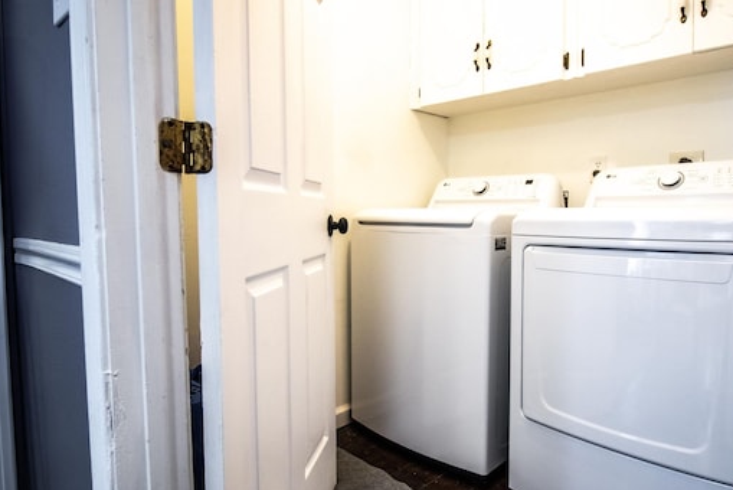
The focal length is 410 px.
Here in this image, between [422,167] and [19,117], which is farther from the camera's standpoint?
[422,167]

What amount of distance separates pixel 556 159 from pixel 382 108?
88 cm

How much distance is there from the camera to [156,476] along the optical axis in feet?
2.20

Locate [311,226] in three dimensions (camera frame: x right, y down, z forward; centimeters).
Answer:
(-15, -5, 117)

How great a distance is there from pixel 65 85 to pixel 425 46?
67.8 inches

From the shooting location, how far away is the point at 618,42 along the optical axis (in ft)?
4.91

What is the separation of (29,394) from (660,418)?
5.23 ft

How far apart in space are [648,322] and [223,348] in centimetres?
102

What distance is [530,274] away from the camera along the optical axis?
1249mm

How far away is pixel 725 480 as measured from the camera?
923mm

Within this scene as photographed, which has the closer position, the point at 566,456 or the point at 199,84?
the point at 199,84

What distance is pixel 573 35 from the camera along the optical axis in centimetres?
160

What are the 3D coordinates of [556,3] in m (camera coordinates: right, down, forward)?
(0.77, -0.97, 1.63)

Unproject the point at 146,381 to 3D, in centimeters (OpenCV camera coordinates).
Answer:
(-34, 21, 66)

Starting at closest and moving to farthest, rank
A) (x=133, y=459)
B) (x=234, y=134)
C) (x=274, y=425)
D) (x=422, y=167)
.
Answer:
1. (x=133, y=459)
2. (x=234, y=134)
3. (x=274, y=425)
4. (x=422, y=167)

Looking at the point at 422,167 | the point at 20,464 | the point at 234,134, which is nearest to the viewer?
the point at 234,134

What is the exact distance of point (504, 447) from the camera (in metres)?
1.49

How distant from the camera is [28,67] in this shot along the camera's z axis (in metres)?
0.92

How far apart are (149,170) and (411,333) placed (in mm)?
1159

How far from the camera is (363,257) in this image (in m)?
1.78

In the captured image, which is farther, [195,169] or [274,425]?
[274,425]

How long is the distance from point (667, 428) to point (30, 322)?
1.59 metres

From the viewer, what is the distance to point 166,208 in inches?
26.8
